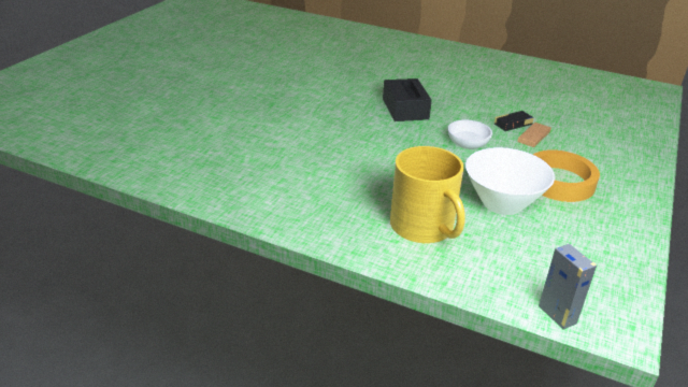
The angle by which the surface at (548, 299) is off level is 90°.
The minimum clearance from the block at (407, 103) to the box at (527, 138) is 0.15 m.
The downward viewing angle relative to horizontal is 35°.
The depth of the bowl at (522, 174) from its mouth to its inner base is 0.05 m.
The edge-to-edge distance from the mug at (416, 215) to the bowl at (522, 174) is 0.03 m.
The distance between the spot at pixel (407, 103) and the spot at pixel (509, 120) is 0.17 m.
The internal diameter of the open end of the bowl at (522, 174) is 0.11 m.
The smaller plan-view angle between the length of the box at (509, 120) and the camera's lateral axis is 28°.
